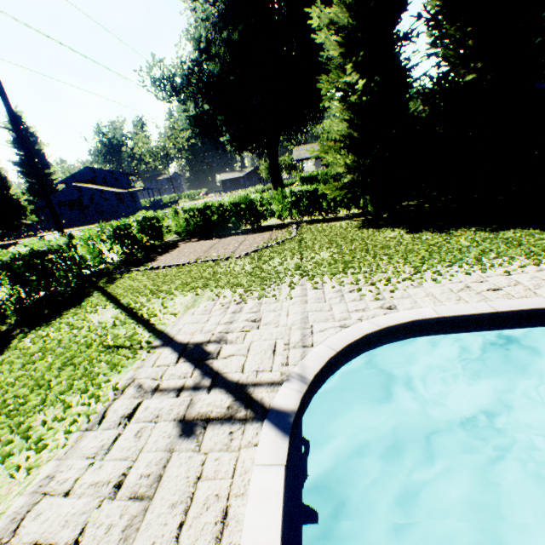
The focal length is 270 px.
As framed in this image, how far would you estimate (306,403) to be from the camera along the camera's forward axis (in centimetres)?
357

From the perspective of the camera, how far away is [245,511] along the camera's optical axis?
2.27 meters

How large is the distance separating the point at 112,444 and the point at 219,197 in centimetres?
6233

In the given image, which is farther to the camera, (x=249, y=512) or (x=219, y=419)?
(x=219, y=419)

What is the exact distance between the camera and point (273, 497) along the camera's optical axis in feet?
7.51

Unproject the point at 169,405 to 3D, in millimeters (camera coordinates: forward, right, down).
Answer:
(3539, -1333, 1731)

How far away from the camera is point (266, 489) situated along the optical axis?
2.36 meters

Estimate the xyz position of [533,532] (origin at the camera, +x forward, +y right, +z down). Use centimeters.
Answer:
(395, 378, 377)

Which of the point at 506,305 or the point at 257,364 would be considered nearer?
the point at 257,364

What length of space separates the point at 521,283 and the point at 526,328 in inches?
40.4

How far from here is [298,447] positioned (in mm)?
3316

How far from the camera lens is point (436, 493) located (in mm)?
4641

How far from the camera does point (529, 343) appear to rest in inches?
175

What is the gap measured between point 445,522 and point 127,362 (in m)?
5.70

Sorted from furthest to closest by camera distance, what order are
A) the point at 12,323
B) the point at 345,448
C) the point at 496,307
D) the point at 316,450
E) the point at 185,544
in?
the point at 12,323
the point at 345,448
the point at 496,307
the point at 316,450
the point at 185,544

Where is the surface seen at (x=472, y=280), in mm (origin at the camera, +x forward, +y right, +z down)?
(5387, 3947, 160)

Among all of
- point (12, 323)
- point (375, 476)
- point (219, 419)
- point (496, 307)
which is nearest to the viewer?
point (219, 419)

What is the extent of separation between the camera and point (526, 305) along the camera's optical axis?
13.9 ft

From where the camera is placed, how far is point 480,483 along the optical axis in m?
4.64

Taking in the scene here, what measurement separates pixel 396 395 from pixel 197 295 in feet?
16.3

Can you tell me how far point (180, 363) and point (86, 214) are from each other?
52487 millimetres

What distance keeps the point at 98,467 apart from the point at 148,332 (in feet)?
9.51
